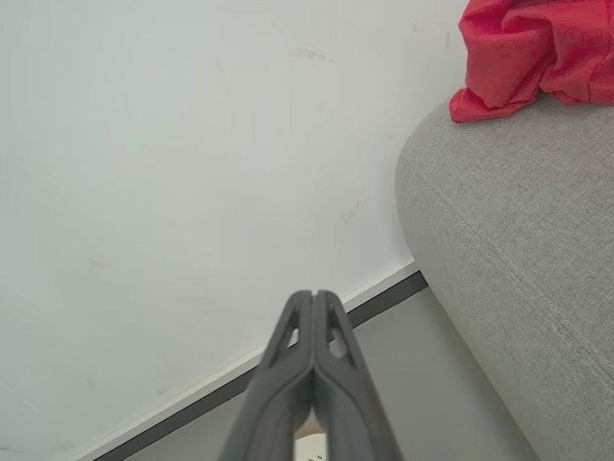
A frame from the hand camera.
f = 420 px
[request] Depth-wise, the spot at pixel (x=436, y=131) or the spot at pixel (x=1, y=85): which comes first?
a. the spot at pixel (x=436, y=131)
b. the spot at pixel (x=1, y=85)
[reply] a
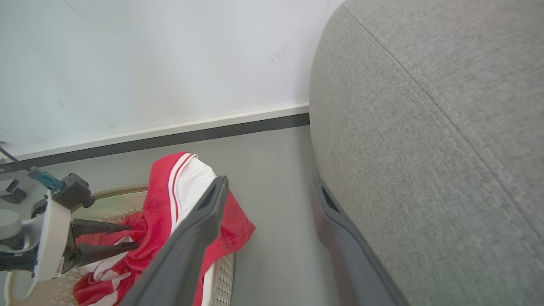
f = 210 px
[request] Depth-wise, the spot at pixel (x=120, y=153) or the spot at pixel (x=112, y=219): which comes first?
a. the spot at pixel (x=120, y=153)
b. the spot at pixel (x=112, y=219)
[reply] b
